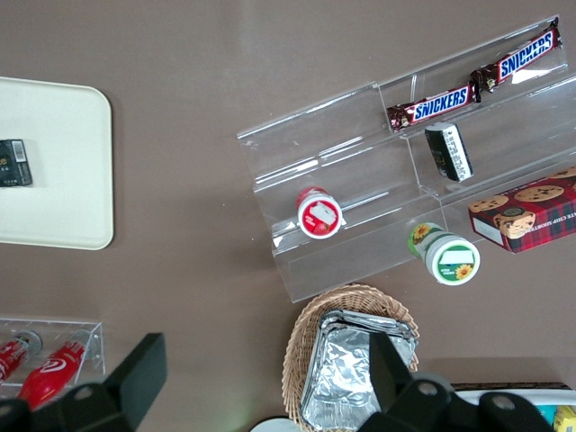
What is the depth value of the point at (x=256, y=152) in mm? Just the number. 557
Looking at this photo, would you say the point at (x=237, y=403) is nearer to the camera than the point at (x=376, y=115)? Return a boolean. false
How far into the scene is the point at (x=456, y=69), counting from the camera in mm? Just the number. 536
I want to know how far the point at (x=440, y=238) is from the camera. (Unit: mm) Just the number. 382
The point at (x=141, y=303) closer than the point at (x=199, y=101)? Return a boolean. false
